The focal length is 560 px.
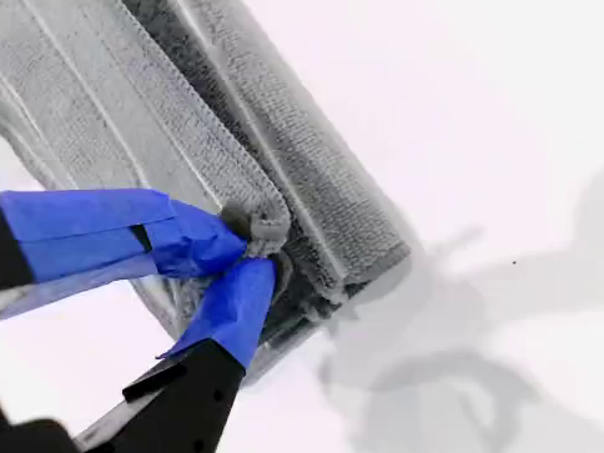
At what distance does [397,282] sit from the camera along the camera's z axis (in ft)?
0.589

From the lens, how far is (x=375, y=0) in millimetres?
157

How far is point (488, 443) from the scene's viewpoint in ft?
0.598

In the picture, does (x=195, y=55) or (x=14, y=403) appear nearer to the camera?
(x=195, y=55)

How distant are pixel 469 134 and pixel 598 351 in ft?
0.236

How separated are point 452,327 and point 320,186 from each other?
6.1 centimetres

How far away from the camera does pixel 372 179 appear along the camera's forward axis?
16.9cm

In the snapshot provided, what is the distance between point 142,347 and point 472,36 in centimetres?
16.7

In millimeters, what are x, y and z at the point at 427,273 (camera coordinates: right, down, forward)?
(39, 15, 175)

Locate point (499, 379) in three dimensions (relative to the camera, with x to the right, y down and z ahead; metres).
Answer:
(0.061, 0.047, 0.175)

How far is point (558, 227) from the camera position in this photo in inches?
6.14

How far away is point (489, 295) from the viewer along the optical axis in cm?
16.9

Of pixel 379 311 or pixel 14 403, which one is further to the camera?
pixel 14 403

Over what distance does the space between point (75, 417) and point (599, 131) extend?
0.785 ft

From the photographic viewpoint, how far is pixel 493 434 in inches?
7.12

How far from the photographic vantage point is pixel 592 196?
0.494ft

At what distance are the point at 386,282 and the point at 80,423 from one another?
16.5cm

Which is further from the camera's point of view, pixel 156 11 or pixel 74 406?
pixel 74 406

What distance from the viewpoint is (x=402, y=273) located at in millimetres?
178

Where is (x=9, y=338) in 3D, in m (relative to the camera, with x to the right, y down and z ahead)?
(-0.134, 0.051, 0.266)

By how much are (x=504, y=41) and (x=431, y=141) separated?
33mm
